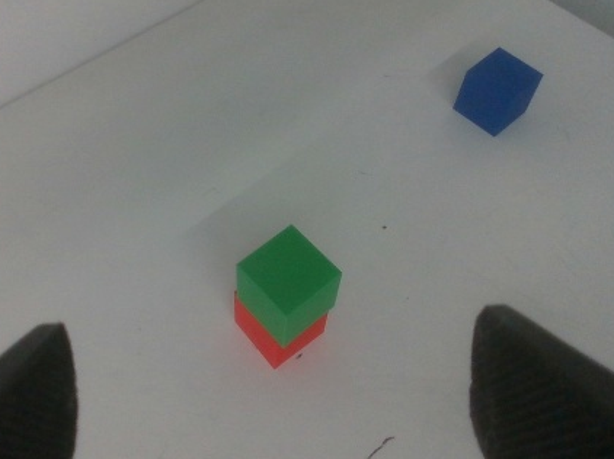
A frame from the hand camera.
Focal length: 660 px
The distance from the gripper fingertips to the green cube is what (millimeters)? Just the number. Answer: 304
